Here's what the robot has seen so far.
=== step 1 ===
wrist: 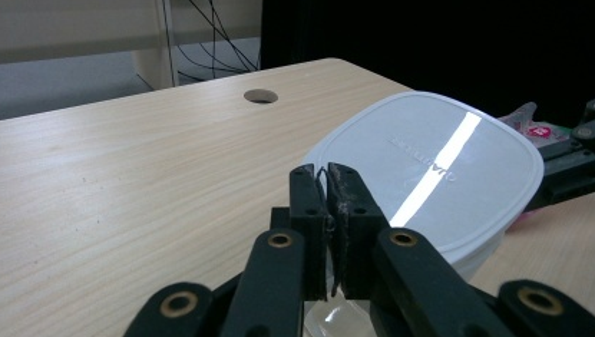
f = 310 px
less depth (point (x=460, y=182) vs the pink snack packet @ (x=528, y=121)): point (x=460, y=182)
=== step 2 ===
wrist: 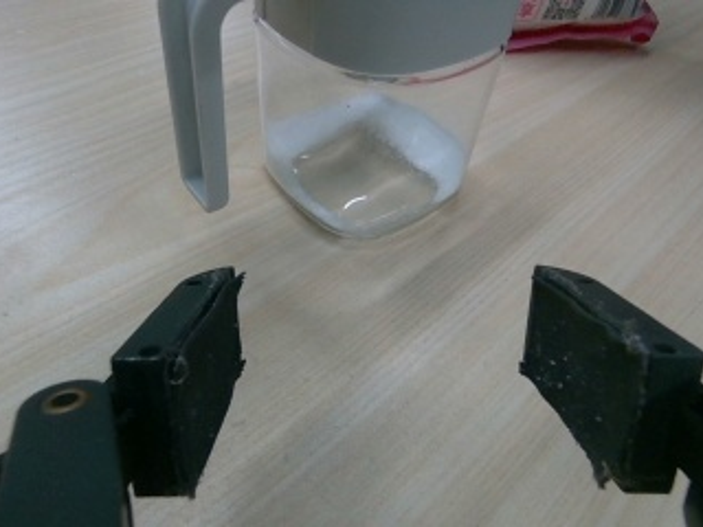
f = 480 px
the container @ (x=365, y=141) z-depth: 15.1 cm
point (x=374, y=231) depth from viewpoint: 18.3 cm
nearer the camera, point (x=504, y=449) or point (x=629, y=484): point (x=629, y=484)
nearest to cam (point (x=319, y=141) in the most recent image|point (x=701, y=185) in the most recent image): point (x=319, y=141) in the most recent image
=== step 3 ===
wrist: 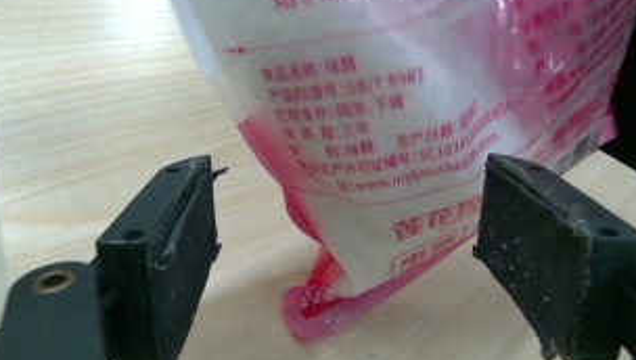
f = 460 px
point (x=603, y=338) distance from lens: 7.4 cm
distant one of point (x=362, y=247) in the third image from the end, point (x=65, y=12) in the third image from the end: point (x=65, y=12) in the third image from the end
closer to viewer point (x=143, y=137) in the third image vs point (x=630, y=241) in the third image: point (x=630, y=241) in the third image
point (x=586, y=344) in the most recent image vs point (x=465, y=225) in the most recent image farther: point (x=465, y=225) in the most recent image
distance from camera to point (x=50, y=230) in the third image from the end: 22.7 cm
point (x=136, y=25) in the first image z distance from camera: 137.0 cm
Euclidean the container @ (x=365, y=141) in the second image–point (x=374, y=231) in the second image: 4.2 cm
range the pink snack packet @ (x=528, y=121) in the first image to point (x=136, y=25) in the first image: 152.9 cm
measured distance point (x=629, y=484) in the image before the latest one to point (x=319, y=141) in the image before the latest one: 12.5 cm
